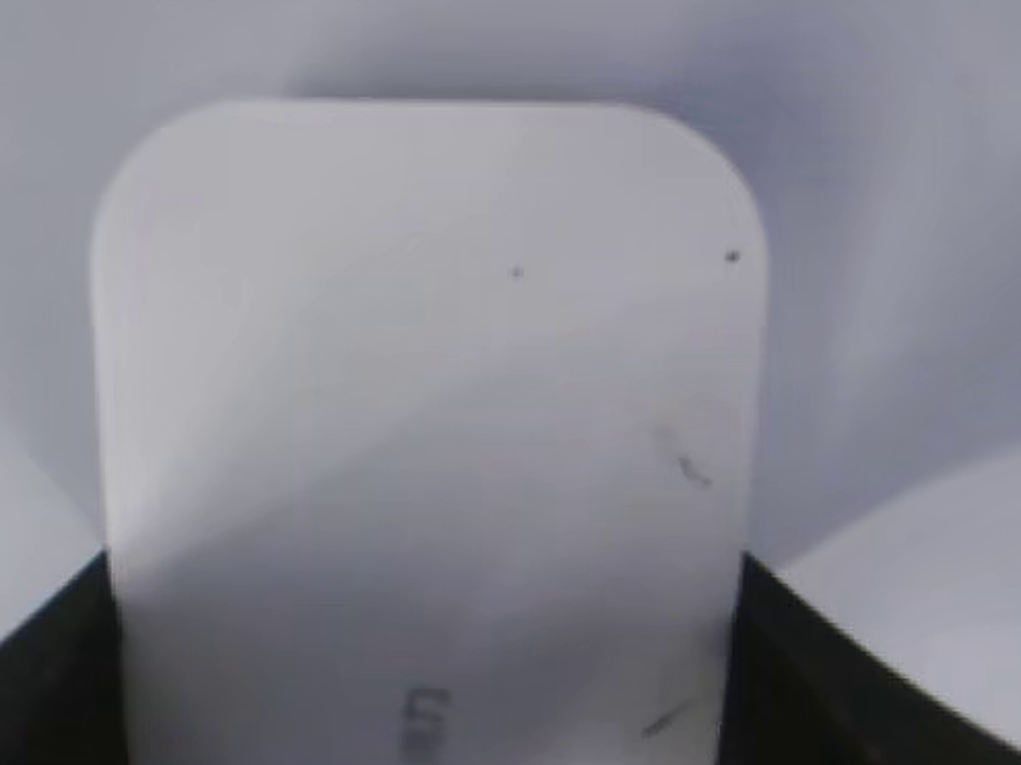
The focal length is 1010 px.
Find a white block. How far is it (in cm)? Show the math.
Position in the image: (425, 487)
Opposite edges: (106, 510), (745, 510)
Apparent size = 745 - 106 = 639 px
Real size ≈ 6.2 cm
Depth = focal length · real size / apparent size = 1010 · 6.2 / 639 = 9.8 cm
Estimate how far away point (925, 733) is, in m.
0.077
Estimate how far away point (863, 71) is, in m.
0.108
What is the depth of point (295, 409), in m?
0.096
